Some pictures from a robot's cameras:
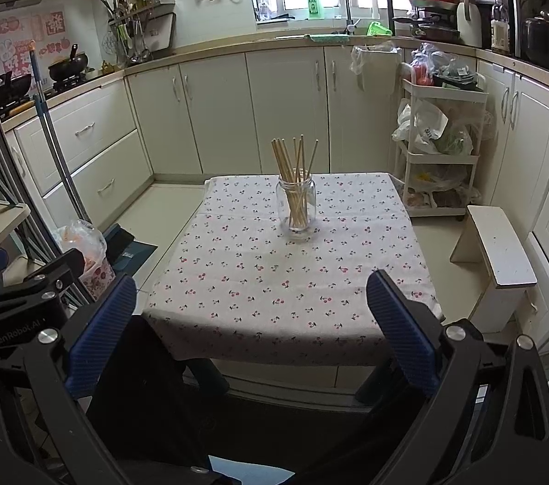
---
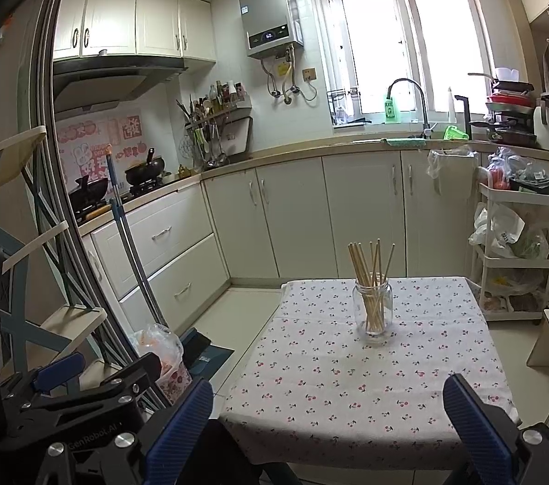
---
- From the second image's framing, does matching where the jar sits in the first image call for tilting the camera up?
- no
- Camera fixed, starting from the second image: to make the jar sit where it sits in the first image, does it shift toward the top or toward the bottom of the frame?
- toward the top
